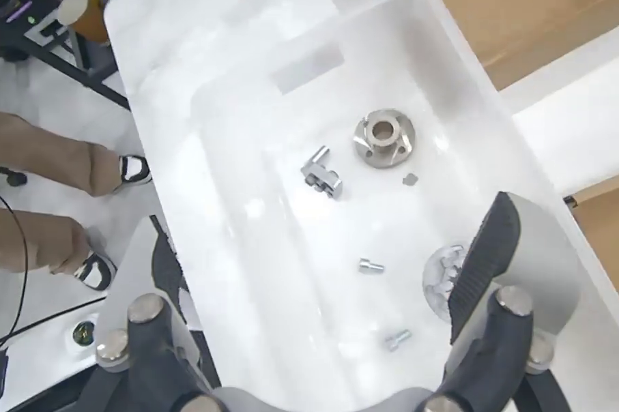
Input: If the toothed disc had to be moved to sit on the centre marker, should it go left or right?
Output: Left
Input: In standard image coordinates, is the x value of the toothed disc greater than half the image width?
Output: Yes
